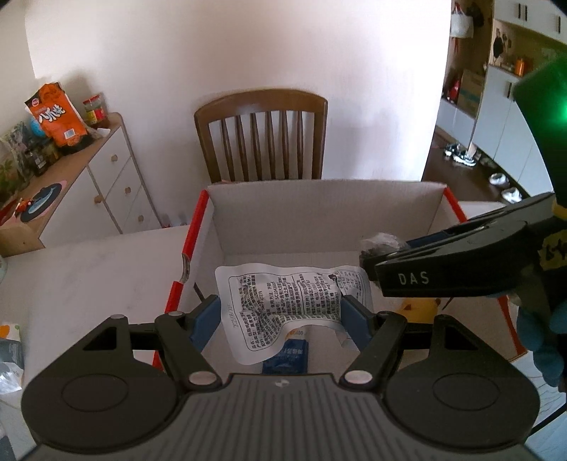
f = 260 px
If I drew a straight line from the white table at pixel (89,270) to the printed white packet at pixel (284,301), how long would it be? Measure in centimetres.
35.6 cm.
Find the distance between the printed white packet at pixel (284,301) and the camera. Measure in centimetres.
14.8 cm.
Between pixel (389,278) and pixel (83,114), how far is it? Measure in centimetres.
101.2 cm.
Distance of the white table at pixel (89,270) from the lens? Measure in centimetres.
33.5 cm.
